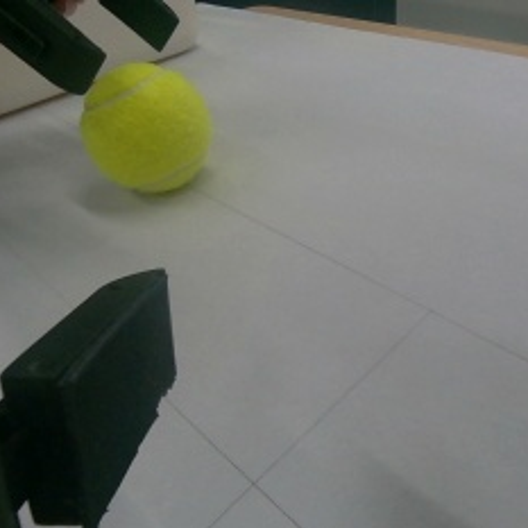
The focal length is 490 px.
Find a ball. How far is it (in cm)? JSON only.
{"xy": [143, 118], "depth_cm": 23.7}
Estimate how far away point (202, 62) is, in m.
0.452
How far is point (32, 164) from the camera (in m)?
0.316
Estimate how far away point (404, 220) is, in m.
0.243
